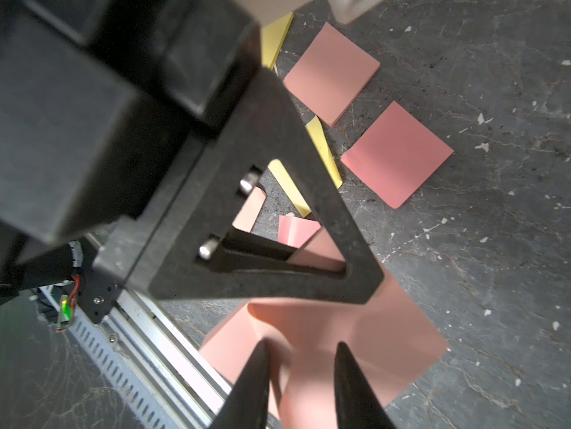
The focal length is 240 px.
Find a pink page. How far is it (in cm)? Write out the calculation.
Pixel: (399, 152)
Opposite edges: (368, 129), (424, 181)
Size in pixels = sqrt((424 - 368)^2 + (181 - 129)^2) = 76 px
Real size: about 7.5 cm
Depth = focal length * real size / size in pixels = 240 * 7.5 / 76 = 23.7 cm
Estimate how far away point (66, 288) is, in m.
0.34
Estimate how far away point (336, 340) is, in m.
0.10
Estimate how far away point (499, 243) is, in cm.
22.1
